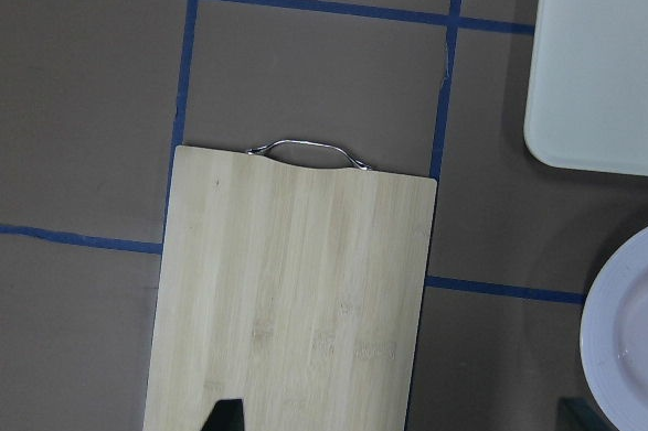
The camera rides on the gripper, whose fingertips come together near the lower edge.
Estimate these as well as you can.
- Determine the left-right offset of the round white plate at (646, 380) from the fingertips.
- right 249 millimetres
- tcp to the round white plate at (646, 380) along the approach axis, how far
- 295 millimetres
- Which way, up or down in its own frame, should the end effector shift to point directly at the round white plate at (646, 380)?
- down
